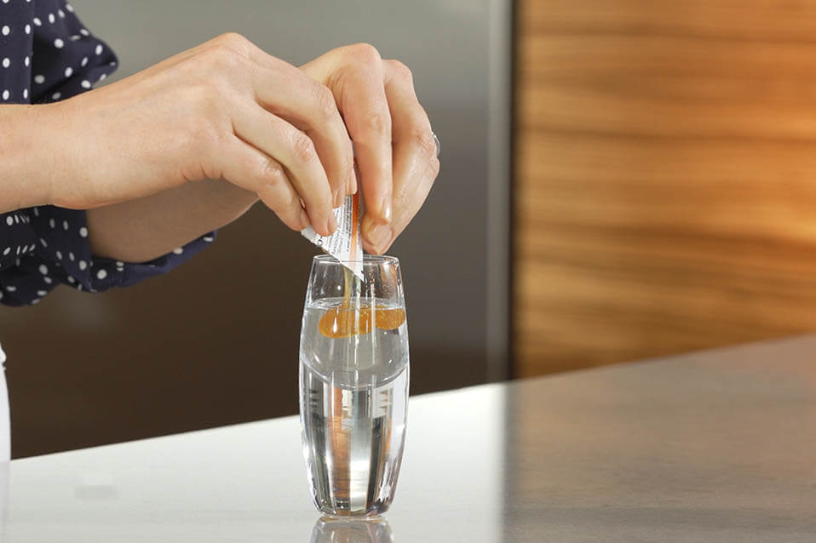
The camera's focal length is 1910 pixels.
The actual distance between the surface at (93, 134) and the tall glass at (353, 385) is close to 19 cm.
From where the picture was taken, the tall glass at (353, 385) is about 100 cm away.
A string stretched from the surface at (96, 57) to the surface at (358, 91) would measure 39 cm.
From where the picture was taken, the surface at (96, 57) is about 140 cm away.
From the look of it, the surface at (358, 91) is 106 cm from the camera.
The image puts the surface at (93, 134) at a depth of 102 cm.
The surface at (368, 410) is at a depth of 101 cm.
